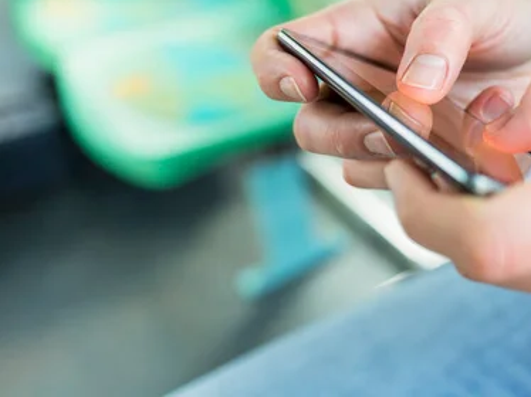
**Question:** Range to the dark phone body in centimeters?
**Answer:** 62.6cm.

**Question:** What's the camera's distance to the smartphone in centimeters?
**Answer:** 64.5cm.

